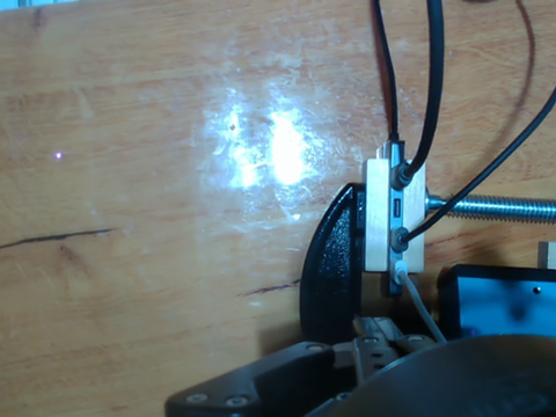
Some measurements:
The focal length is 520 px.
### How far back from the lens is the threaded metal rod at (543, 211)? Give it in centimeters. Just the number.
35.1

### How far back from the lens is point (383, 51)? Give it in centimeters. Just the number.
37.1

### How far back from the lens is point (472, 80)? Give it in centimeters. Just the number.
37.1

